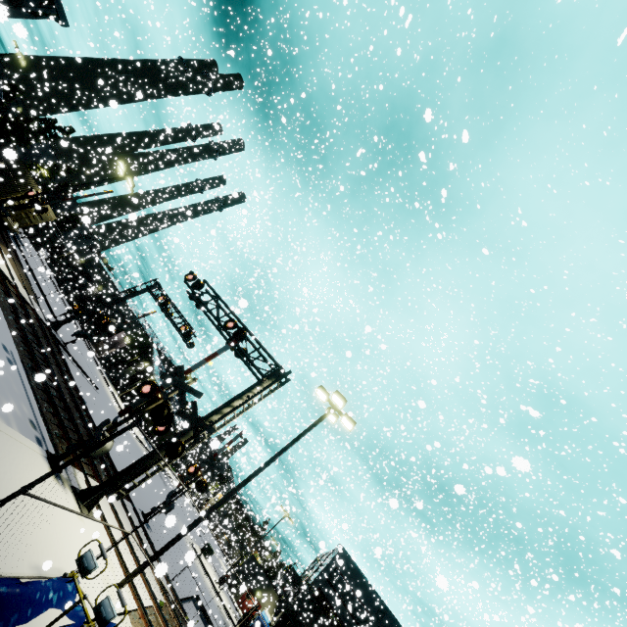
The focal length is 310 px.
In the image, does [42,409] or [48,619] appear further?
[42,409]

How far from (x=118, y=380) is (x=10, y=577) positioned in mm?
55421

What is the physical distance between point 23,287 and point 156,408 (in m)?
19.9

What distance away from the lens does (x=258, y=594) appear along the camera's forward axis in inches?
1841

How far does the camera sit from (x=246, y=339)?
15.9 metres

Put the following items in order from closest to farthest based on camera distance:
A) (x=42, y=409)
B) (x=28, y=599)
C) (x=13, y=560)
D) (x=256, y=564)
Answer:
(x=28, y=599) < (x=13, y=560) < (x=42, y=409) < (x=256, y=564)

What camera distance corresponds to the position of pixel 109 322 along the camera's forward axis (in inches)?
1131

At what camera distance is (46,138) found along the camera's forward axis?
78938 mm

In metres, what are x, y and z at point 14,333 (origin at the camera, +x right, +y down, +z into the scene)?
(-12.35, 0.83, 12.94)

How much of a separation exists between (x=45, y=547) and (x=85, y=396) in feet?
68.1

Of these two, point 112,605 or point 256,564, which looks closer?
point 112,605

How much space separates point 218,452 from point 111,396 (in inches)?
1120

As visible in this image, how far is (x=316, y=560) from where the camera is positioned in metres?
59.9

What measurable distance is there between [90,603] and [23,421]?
6491 millimetres

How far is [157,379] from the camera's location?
167ft

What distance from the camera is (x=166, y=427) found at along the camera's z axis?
40.2 ft

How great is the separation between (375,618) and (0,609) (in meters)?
51.9

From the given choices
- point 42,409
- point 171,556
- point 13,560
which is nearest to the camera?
point 13,560

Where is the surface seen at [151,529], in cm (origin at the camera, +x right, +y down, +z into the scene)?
(-983, 1309, 1900)

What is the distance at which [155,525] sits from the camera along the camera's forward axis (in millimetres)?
20750

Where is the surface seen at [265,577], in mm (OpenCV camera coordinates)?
(-7459, 40609, 48219)

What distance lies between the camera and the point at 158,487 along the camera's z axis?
35.7 meters

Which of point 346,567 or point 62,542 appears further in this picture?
point 346,567
